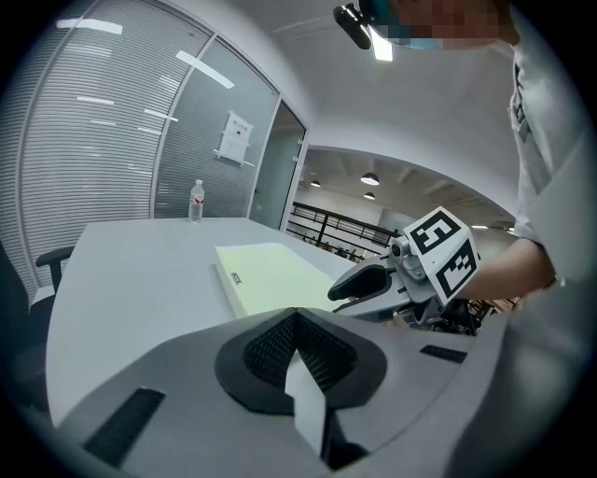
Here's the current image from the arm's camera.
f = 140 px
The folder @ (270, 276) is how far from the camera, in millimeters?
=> 303 millimeters
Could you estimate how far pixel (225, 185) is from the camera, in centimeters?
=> 132.3 centimeters
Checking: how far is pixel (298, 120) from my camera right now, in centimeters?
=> 187.1 centimeters
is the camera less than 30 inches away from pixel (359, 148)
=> nope
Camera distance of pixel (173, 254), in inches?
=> 13.6 inches
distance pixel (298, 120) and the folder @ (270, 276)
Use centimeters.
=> 254.8 centimeters
